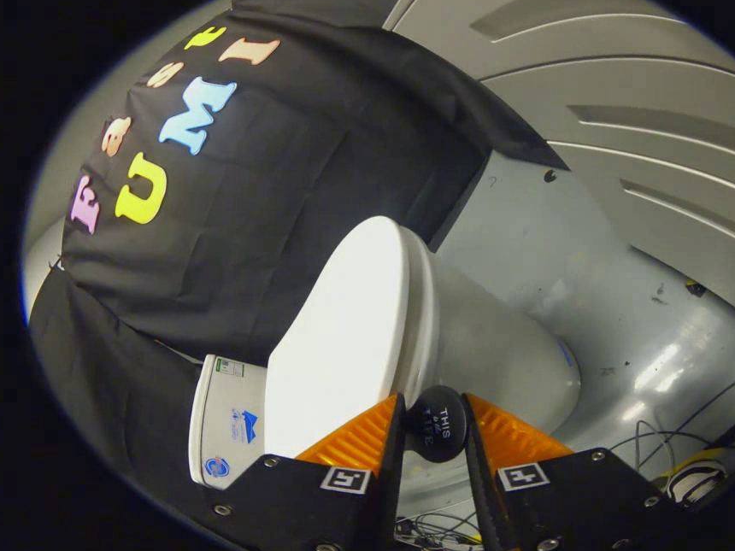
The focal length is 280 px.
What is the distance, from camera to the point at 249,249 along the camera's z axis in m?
1.050

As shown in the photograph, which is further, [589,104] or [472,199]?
[472,199]

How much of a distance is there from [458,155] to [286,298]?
3.204 feet

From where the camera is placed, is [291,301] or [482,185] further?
[291,301]

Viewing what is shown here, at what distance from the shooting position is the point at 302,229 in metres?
1.053

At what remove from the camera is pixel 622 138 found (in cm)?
13.4

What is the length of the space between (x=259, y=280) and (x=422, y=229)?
71.5 cm

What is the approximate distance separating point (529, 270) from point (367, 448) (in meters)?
0.687

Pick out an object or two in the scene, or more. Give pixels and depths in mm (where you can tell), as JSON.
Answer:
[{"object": "round black knob", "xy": [437, 424]}, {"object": "grey ribbed wall panel", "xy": [650, 119]}, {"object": "tank", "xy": [226, 418], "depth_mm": 392}, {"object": "white toilet lid", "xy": [345, 331]}, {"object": "shiny grey floor", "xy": [616, 306], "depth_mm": 381}]

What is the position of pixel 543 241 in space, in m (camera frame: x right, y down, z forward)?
(0.446, -0.107, 0.616)

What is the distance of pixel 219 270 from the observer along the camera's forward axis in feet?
3.474

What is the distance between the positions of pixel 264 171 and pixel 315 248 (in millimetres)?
403

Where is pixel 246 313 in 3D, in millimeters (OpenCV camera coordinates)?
(-540, 183, 1145)

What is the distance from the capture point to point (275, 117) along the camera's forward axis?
0.850 m

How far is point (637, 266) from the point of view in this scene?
1.182ft

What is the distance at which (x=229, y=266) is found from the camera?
3.480 feet

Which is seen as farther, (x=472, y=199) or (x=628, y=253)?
(x=472, y=199)

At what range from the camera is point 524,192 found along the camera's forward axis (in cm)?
72.8
